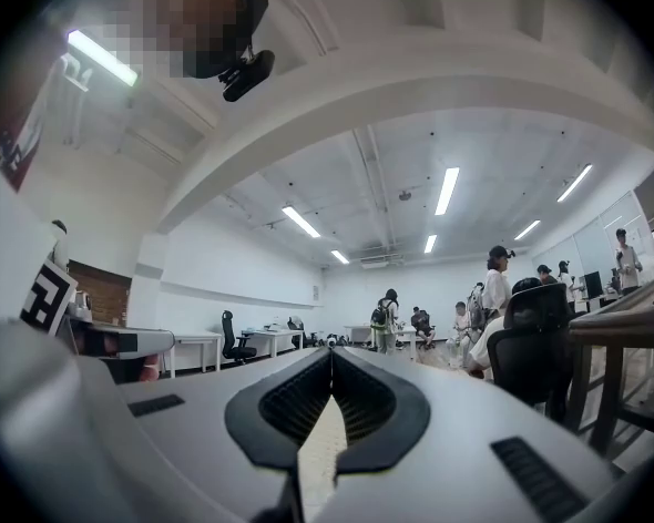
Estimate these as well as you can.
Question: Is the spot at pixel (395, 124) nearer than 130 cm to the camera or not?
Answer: no

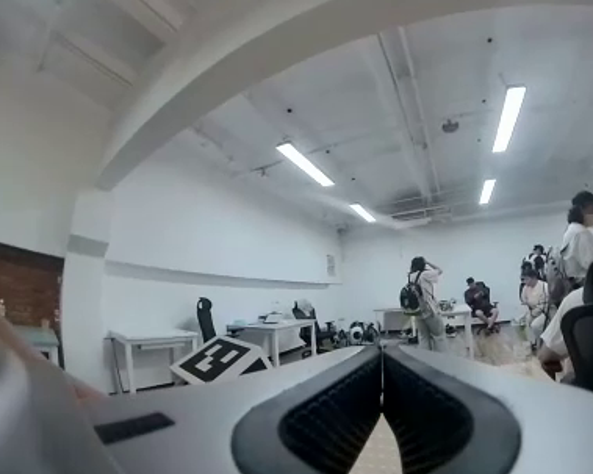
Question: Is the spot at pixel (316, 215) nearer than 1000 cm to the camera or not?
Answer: yes

